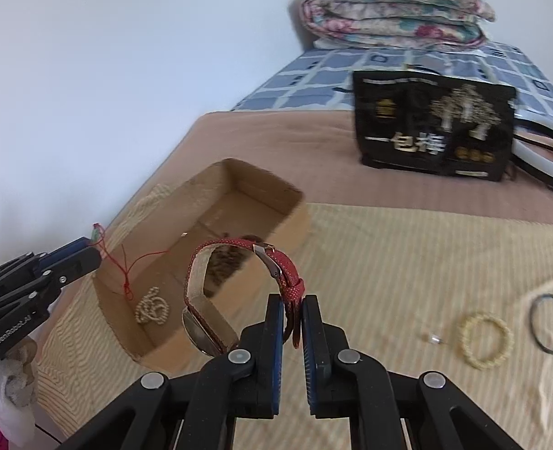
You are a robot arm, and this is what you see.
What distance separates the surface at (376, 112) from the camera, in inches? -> About 13.6 inches from the camera.
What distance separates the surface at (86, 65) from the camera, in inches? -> About 14.7 inches from the camera.
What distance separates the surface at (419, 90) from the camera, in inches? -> About 11.8 inches from the camera.
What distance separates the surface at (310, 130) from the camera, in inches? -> About 20.4 inches from the camera.
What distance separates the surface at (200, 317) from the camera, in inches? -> About 4.9 inches from the camera.
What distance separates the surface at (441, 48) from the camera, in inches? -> About 29.7 inches from the camera.
